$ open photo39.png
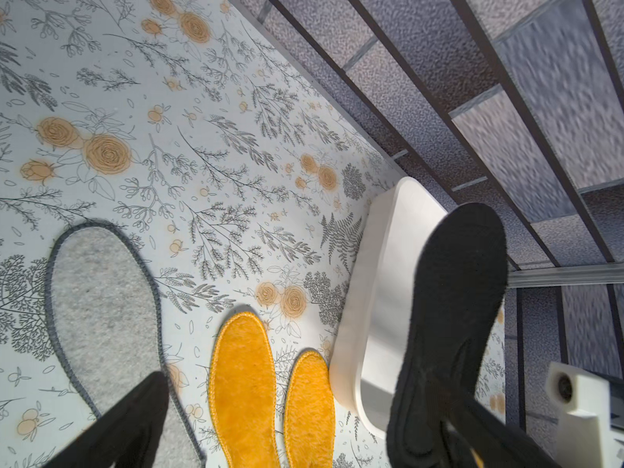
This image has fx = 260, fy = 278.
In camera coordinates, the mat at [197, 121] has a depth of 31 cm.
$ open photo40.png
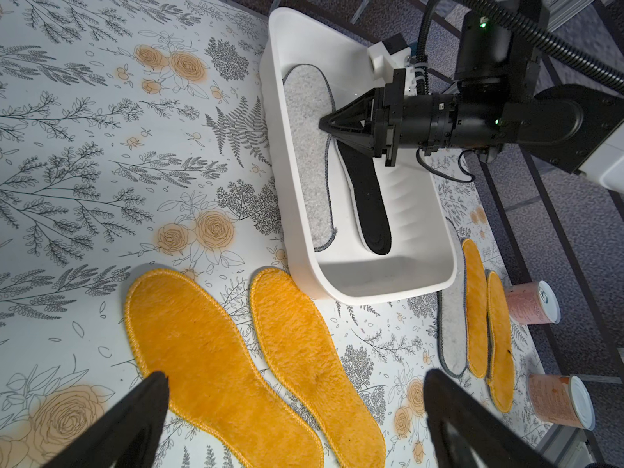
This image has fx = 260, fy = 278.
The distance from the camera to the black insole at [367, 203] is 39 cm.
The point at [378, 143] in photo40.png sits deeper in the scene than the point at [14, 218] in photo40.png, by 13 cm.
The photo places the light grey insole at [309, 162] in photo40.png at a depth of 34 cm.
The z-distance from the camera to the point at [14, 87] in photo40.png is 20 cm.
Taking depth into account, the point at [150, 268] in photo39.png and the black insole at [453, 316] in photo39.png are 29 cm apart.
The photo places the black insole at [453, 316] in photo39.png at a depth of 24 cm.
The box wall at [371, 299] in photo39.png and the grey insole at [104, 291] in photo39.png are 28 cm apart.
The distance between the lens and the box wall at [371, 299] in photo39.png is 33 cm.
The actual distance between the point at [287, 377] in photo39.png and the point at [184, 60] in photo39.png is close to 39 cm.
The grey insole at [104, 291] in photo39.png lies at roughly 22 cm from the camera.
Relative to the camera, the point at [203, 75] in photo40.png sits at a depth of 31 cm.
